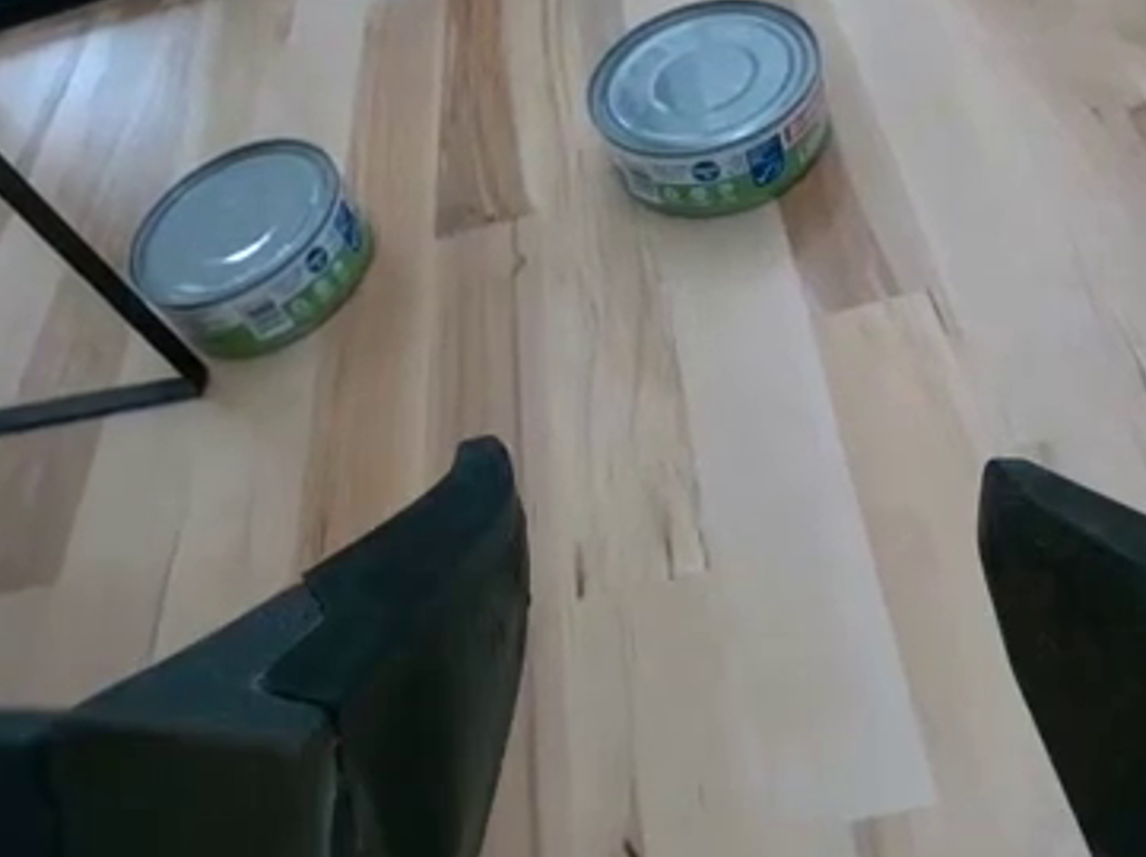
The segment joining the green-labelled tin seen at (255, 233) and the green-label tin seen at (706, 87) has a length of 174 mm.
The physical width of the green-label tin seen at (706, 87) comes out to 78 mm.
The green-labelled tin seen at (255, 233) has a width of 82 mm.
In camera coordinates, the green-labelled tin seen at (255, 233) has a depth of 380 mm.
